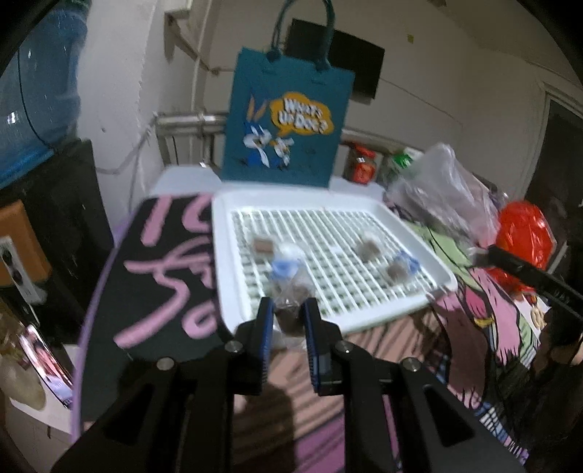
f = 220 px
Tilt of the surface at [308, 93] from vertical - 4 degrees
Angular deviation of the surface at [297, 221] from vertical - 89 degrees
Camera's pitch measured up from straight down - 55 degrees
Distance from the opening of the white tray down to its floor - 2.7 centimeters
